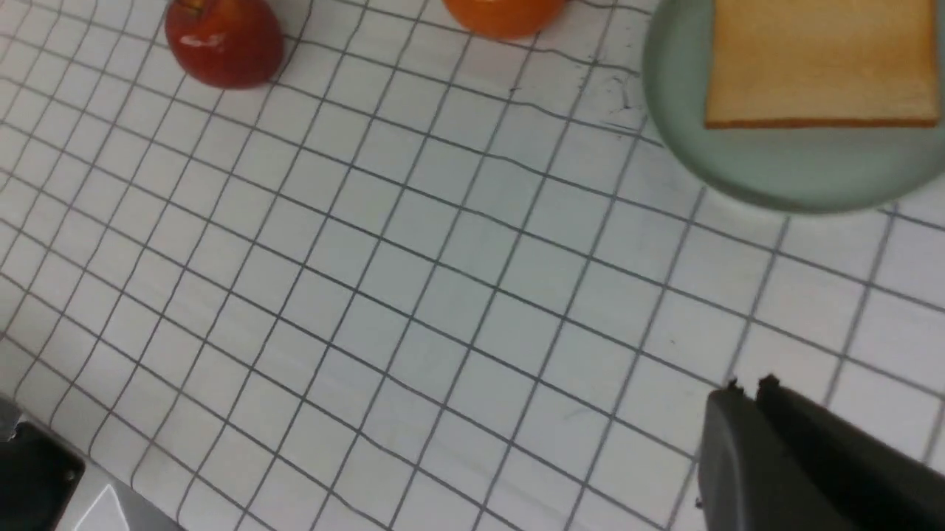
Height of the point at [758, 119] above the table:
32 mm
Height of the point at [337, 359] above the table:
0 mm
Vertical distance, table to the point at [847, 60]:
38 mm
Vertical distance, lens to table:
394 mm
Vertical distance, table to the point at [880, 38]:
40 mm
